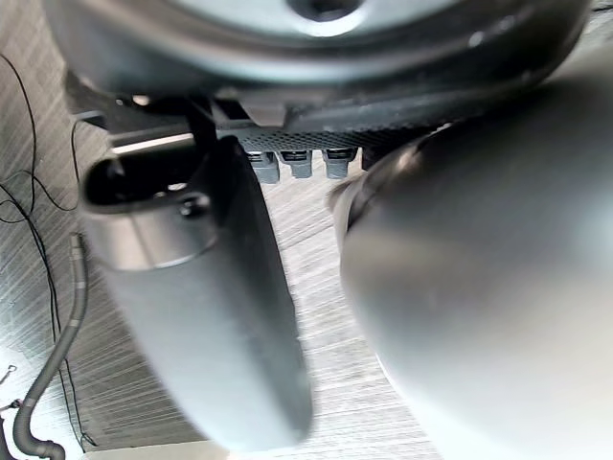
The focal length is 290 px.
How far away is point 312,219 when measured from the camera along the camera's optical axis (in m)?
0.709

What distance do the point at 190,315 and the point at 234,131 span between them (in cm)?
4.7

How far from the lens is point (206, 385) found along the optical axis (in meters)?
0.058

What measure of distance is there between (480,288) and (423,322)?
0.045 feet

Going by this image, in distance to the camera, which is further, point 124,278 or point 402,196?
point 402,196

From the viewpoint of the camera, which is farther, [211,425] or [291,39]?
[211,425]

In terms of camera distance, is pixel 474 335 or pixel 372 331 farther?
pixel 372 331

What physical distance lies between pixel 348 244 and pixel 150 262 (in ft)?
0.196

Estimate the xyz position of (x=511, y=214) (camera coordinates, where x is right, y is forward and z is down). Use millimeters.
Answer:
(35, 51, -4)

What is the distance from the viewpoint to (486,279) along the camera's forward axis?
52mm

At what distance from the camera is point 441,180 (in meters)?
0.066

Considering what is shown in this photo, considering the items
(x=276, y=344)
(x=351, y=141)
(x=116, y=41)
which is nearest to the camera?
(x=116, y=41)

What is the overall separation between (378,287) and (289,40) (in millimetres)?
54

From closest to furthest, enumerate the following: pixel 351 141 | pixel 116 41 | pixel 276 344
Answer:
pixel 116 41 < pixel 276 344 < pixel 351 141

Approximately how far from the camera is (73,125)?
893mm

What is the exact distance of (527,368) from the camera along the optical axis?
4.6 cm

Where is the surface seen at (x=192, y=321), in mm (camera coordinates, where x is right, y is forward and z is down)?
(-21, 50, 15)

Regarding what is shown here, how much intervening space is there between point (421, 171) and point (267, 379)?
59 mm

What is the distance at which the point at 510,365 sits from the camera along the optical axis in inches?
1.89

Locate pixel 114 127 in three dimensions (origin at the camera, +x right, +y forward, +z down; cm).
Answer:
(-3.3, 4.8, -1.8)

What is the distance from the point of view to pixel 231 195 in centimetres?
5.1

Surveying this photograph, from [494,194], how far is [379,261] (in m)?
0.029

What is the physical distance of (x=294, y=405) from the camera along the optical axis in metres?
0.070
